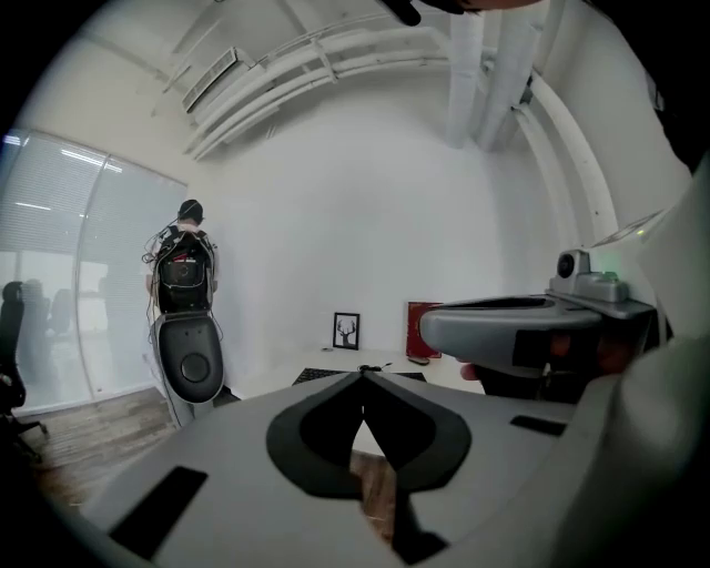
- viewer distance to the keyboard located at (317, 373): 589 millimetres
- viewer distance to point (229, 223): 1407 millimetres
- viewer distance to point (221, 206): 1507 millimetres
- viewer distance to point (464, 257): 770 millimetres
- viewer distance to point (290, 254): 1109 millimetres
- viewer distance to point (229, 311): 1305 millimetres
